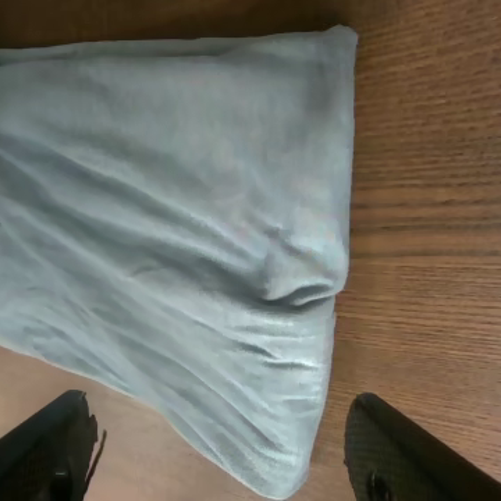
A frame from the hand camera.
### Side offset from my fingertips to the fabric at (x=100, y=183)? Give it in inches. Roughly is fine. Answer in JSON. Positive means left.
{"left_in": 2}

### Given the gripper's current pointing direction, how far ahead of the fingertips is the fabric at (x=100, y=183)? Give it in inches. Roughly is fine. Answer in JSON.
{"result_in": 6}

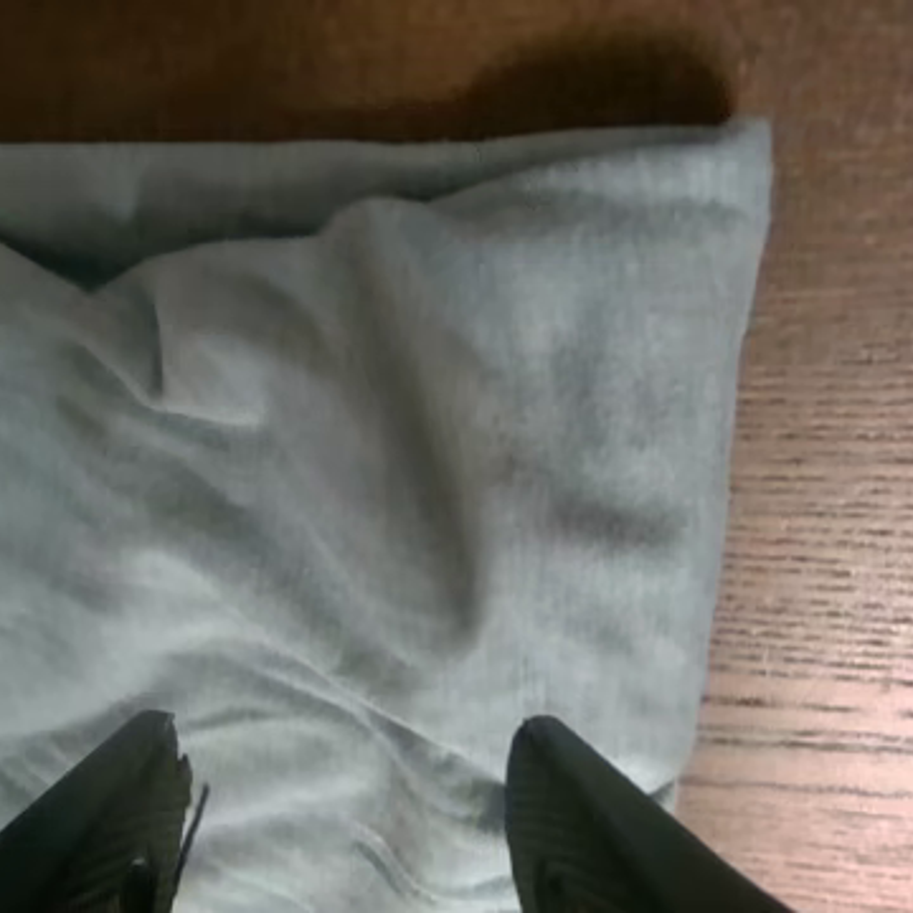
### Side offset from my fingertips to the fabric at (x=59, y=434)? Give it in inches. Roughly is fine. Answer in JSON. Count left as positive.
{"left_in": 2}

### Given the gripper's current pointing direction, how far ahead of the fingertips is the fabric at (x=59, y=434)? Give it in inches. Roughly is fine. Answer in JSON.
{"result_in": 2}

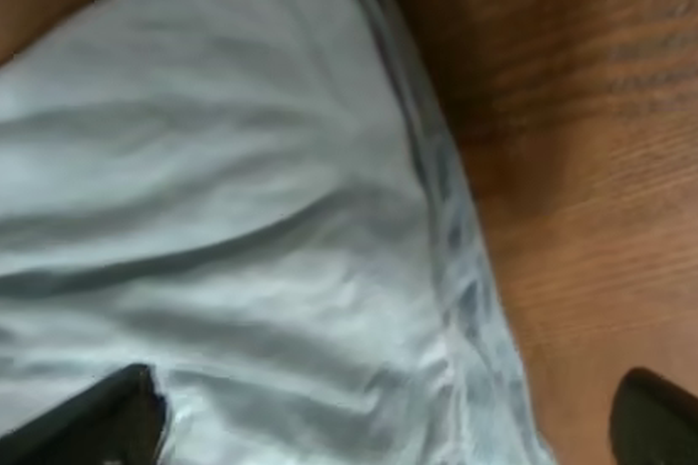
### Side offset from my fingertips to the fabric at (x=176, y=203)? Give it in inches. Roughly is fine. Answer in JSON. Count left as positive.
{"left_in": 3}

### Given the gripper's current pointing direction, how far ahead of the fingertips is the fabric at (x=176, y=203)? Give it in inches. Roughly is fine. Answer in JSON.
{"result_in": 3}

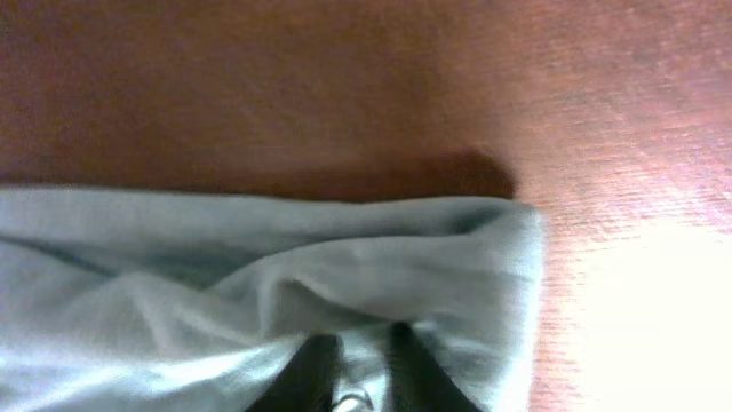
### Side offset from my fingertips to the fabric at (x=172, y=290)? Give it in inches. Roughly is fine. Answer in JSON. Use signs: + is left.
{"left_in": 2}

